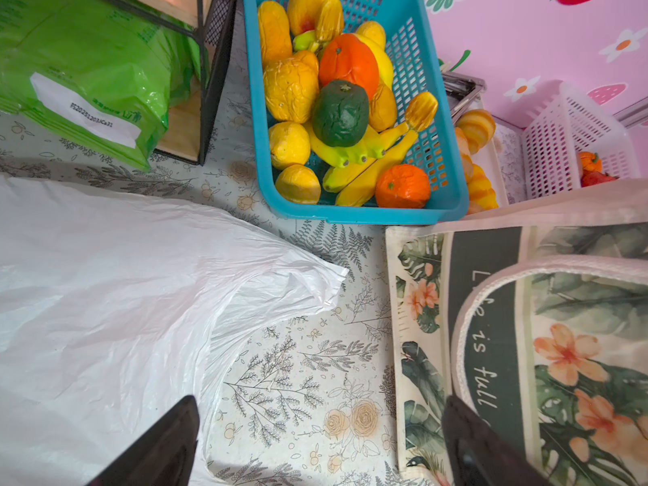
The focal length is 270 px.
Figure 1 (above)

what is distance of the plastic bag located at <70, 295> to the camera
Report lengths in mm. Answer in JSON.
{"result_mm": 236}
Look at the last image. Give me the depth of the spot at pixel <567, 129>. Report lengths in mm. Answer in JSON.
{"result_mm": 521}
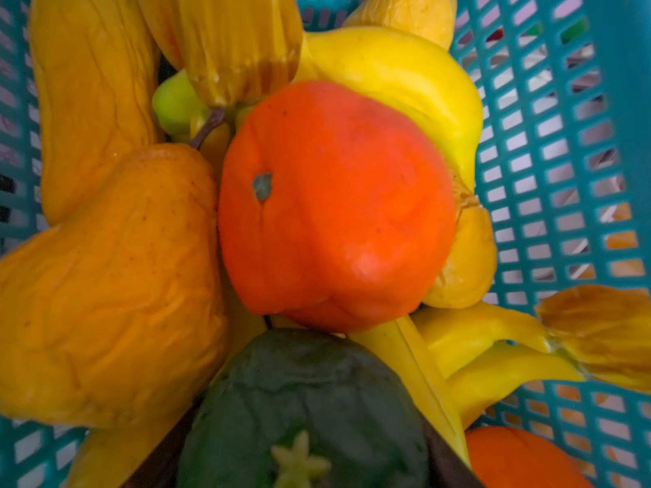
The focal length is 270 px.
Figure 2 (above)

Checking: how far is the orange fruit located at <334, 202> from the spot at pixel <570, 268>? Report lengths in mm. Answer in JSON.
{"result_mm": 132}
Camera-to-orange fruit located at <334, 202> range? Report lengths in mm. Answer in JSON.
{"result_mm": 60}
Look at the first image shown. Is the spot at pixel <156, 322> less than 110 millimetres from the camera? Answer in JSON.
{"result": false}
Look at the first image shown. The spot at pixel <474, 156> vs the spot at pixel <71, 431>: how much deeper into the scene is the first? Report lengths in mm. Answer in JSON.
{"result_mm": 321}
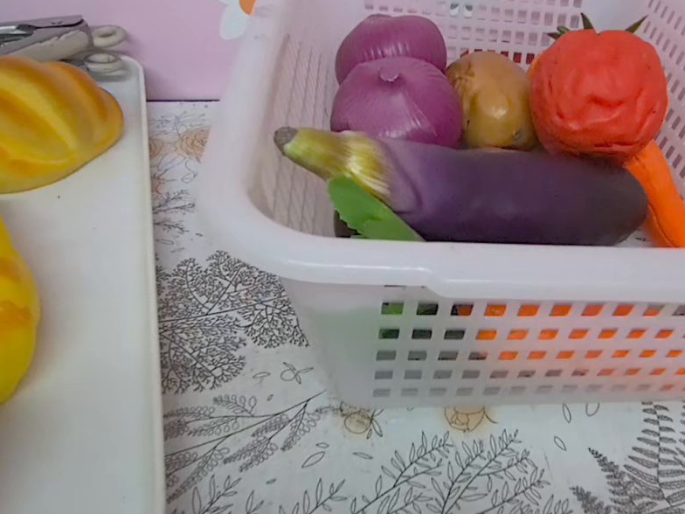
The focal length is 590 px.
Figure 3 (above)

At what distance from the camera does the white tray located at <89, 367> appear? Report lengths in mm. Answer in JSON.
{"result_mm": 247}
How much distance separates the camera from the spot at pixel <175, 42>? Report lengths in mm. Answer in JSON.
{"result_mm": 450}
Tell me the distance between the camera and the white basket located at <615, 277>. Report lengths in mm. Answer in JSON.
{"result_mm": 141}
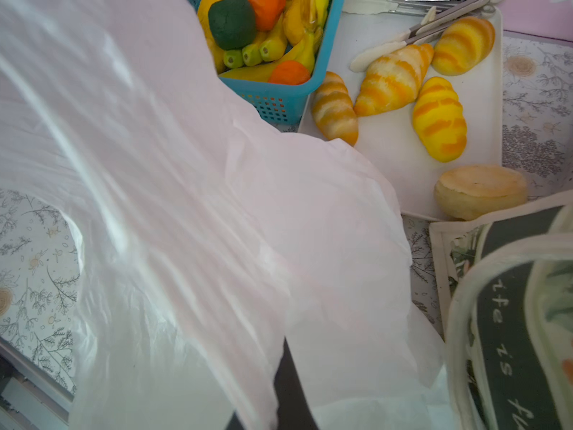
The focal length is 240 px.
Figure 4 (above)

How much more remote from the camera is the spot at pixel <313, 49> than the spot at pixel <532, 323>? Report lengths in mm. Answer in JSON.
{"result_mm": 195}
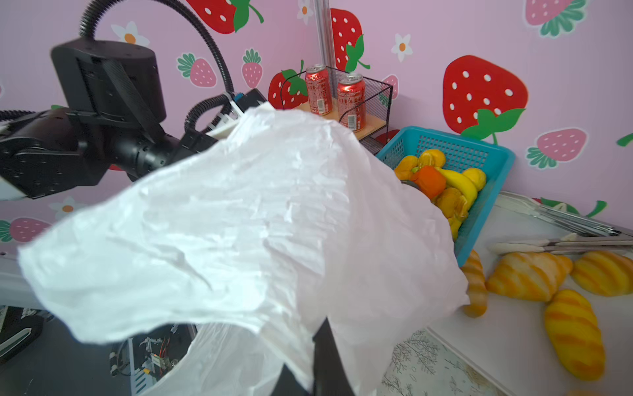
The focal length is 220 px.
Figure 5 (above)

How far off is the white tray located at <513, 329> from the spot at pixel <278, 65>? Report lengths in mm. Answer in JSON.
{"result_mm": 815}
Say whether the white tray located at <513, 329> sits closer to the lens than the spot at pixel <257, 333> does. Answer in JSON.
{"result": false}
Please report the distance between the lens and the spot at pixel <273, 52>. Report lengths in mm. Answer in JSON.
{"result_mm": 681}
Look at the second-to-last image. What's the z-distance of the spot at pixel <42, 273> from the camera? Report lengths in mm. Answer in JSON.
{"result_mm": 343}
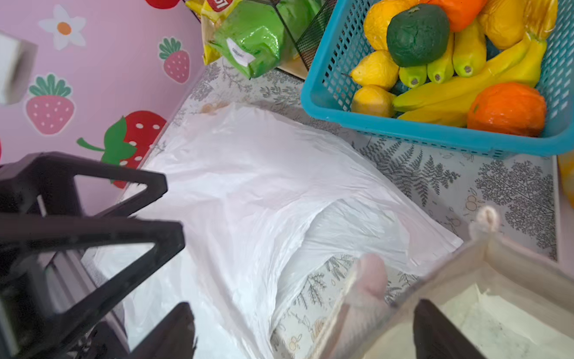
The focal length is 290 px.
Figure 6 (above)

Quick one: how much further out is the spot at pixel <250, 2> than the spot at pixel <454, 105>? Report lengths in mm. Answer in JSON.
{"result_mm": 105}
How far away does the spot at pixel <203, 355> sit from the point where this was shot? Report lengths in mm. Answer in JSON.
{"result_mm": 407}
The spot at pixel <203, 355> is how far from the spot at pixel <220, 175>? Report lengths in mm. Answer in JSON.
{"result_mm": 236}
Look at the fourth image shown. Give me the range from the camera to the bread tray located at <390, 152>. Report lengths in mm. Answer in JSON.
{"result_mm": 354}
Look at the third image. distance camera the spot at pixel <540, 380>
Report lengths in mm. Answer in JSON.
{"result_mm": 207}
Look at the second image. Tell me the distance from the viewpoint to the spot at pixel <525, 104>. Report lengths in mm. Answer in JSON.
{"result_mm": 141}
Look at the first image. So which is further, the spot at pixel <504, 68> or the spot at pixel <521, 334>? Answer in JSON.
{"result": "spot at pixel <504, 68>"}
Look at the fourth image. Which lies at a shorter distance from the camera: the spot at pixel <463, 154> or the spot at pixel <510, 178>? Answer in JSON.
{"result": "spot at pixel <510, 178>"}
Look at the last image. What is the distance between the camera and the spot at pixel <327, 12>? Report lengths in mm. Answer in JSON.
{"result_mm": 415}
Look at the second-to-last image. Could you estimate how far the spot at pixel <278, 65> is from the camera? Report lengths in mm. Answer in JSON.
{"result_mm": 706}
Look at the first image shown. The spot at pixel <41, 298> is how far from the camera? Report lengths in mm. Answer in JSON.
{"result_mm": 233}
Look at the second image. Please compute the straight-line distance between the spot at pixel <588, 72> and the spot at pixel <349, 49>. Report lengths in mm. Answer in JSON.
{"result_mm": 98}
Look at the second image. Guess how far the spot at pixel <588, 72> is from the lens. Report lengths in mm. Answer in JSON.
{"result_mm": 124}
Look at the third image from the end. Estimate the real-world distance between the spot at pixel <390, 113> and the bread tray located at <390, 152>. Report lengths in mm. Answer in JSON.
{"result_mm": 65}
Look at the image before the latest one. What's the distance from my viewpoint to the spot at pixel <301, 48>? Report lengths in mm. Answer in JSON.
{"result_mm": 729}
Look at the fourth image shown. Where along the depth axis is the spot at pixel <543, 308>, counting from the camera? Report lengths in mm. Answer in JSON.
{"result_mm": 156}
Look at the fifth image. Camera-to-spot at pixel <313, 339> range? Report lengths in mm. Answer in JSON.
{"result_mm": 71}
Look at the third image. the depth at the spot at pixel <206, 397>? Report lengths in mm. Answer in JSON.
{"result_mm": 244}
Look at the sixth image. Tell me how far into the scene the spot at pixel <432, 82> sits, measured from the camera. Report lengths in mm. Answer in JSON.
{"result_mm": 328}
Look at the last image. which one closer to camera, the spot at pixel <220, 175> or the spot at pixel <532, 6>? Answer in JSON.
{"result": "spot at pixel <532, 6>"}
